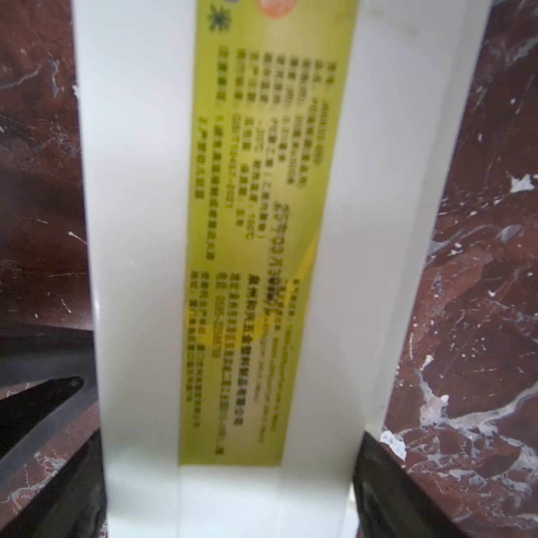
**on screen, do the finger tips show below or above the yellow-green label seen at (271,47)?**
below

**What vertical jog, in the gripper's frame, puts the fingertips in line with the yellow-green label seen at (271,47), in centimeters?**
9.8 cm up

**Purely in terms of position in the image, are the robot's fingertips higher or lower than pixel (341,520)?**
higher

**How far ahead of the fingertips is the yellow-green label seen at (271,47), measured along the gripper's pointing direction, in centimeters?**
1.1 cm

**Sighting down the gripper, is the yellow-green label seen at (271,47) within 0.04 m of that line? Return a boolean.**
false

